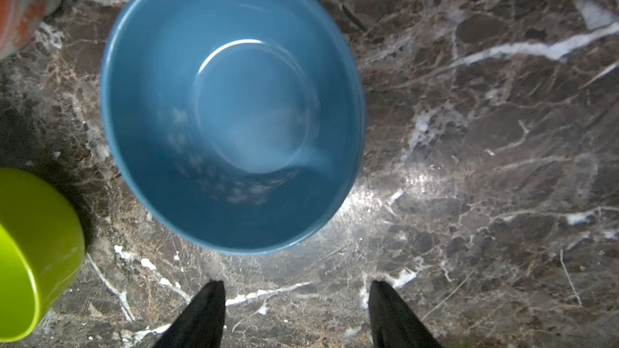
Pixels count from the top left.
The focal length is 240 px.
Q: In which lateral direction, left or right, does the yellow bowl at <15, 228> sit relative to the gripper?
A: I'm going with left.
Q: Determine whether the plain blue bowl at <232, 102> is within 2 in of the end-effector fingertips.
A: No
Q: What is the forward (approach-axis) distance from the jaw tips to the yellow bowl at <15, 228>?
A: About 4.1 cm.
